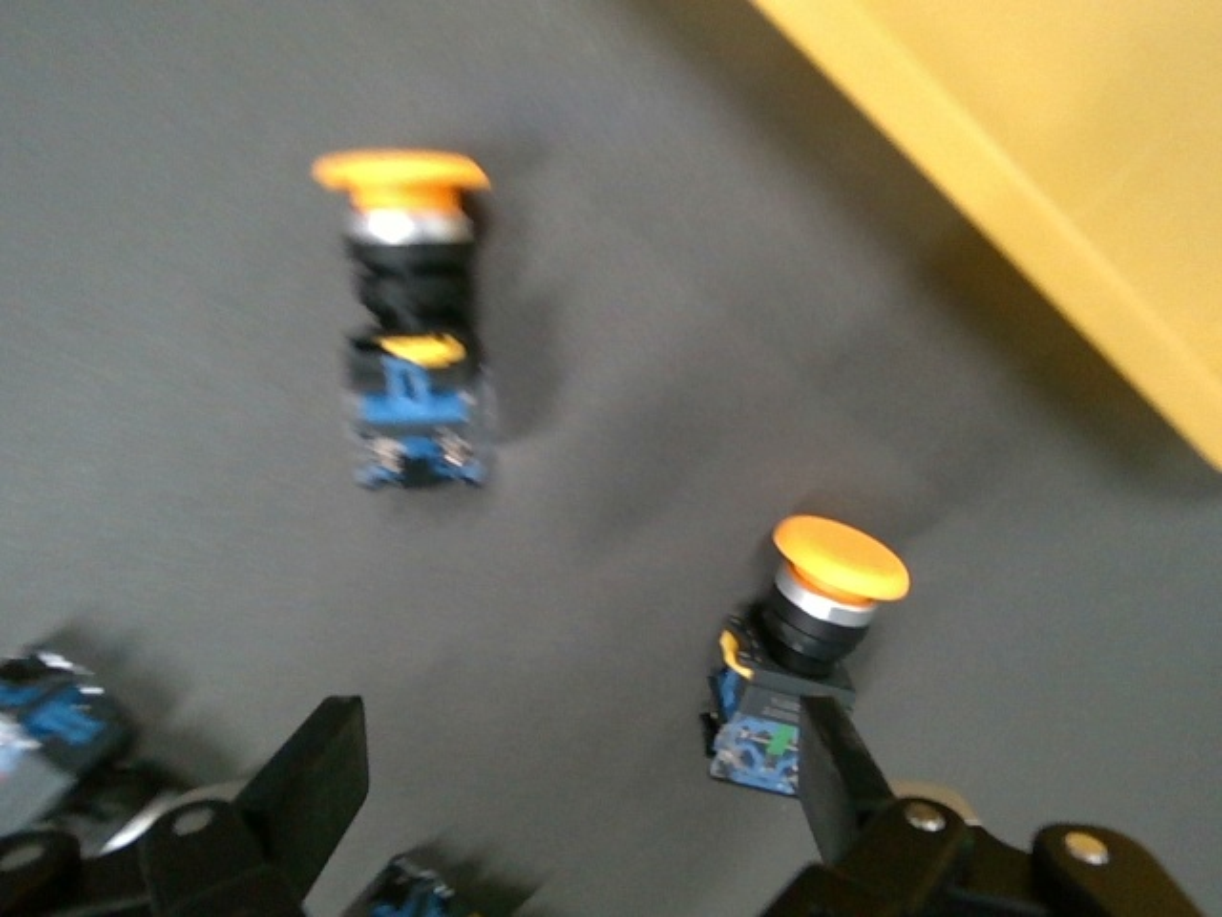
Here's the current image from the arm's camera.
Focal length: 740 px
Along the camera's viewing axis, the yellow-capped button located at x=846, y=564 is 19.7 cm out.
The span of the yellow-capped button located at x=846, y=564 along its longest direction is 3.8 cm.
